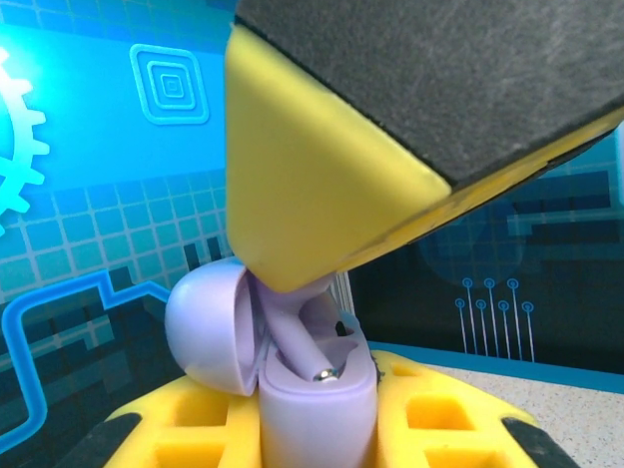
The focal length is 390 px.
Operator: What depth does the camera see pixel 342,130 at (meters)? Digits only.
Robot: 0.04
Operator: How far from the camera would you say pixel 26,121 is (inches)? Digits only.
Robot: 17
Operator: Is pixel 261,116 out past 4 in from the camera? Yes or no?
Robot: No.
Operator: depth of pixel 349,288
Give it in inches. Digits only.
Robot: 33
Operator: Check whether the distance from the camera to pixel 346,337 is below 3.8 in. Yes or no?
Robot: Yes.
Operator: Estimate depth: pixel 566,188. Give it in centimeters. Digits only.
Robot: 55
